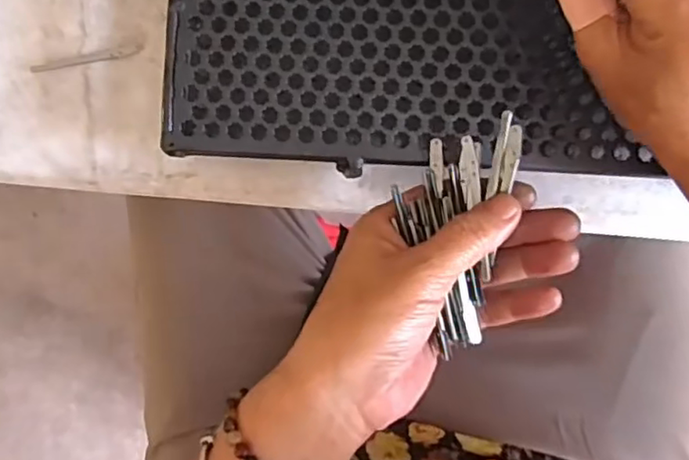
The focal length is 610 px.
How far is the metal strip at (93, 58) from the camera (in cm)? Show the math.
Opposite edges: (30, 70), (143, 47)
Real span ≈ 7.0 cm
Apparent span = √((143 - 30)² + (70 - 47)²) = 115 px
Distance from the camera = focal length · real span / apparent span = 610 · 7.0 / 115 = 37.1 cm
